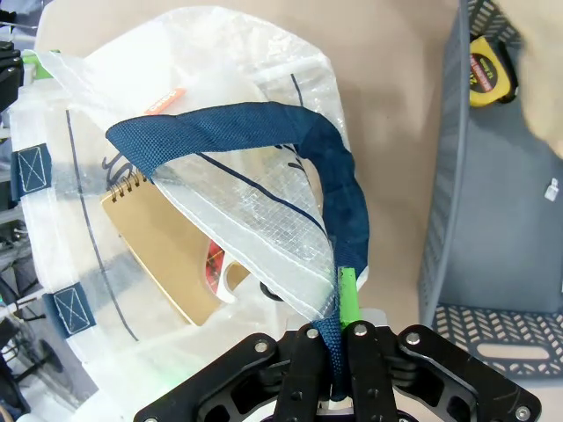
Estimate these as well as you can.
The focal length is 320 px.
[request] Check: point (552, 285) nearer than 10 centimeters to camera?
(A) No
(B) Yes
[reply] A
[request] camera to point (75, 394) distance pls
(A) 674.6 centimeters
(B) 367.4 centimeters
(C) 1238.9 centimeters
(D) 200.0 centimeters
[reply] D
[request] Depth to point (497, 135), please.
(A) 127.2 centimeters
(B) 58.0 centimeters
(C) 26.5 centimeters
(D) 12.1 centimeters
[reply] C
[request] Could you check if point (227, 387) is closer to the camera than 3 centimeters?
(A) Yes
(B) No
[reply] B
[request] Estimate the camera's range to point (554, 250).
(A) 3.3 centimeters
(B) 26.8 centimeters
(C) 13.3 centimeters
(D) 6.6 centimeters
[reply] B
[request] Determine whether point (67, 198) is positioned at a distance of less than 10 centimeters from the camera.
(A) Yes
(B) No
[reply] B
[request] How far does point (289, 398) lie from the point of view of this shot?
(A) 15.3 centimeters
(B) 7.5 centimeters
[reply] B
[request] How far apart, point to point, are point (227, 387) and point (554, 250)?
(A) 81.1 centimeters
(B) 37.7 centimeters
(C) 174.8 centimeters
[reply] B
